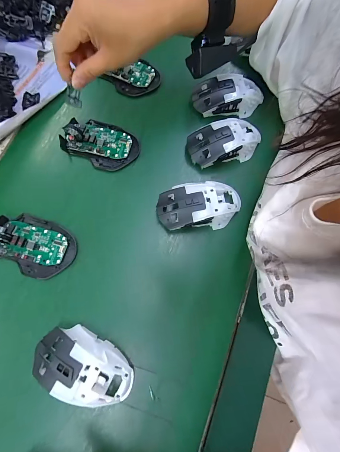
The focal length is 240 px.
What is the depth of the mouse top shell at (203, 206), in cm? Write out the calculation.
Endpoints: (156, 207), (241, 205)
Physical span ≈ 11.6 cm
Span in pixels = √((241 − 156)² + (207 − 205)²) = 85 px
Depth = focal length × physical span ÷ span in pixels = 240 × 11.6 ÷ 85 = 32.8 cm
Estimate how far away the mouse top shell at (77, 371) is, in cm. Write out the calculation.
Endpoints: (32, 368), (133, 369)
Physical span ≈ 11.4 cm
Span in pixels = √((133 − 32)² + (369 − 368)²) = 101 px
Depth = focal length × physical span ÷ span in pixels = 240 × 11.4 ÷ 101 = 27.1 cm
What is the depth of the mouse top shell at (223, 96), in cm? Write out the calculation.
Endpoints: (191, 94), (263, 96)
Physical span ≈ 11.3 cm
Span in pixels = √((263 − 191)² + (96 − 94)²) = 72 px
Depth = focal length × physical span ÷ span in pixels = 240 × 11.3 ÷ 72 = 37.7 cm
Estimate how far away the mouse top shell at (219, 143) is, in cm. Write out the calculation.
Endpoints: (185, 149), (261, 136)
Physical span ≈ 11.3 cm
Span in pixels = √((261 − 185)² + (149 − 136)²) = 77 px
Depth = focal length × physical span ÷ span in pixels = 240 × 11.3 ÷ 77 = 35.2 cm
